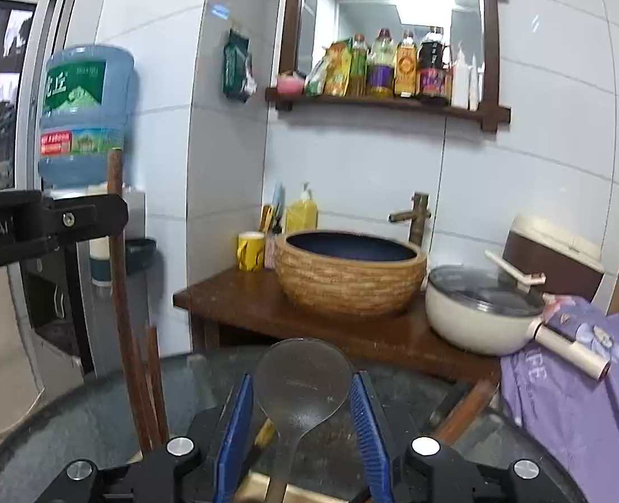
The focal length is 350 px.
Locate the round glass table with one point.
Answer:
(515, 434)

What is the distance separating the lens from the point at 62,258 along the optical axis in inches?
26.43

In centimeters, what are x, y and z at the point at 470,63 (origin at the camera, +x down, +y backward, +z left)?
(-60.4, -88.6, -50.2)

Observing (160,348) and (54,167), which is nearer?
(54,167)

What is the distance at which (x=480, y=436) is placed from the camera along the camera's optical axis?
0.412 metres

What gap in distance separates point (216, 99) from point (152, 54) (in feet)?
0.814

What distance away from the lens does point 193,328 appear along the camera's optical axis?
3.084ft

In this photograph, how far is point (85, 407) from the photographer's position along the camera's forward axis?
1.283 ft

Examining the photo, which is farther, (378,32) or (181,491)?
(378,32)

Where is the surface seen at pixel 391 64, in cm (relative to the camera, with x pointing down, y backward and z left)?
(-56.3, -90.9, -24.4)

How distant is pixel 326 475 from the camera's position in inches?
13.67

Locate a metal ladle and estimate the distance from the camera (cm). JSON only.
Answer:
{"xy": [300, 378], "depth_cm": 12.5}

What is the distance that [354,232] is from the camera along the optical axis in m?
1.041

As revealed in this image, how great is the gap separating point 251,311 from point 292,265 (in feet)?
0.479

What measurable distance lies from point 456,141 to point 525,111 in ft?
0.860

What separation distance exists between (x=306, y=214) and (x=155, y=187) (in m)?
0.479

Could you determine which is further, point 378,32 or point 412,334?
point 378,32

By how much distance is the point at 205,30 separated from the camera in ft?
2.492

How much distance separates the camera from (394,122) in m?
1.018
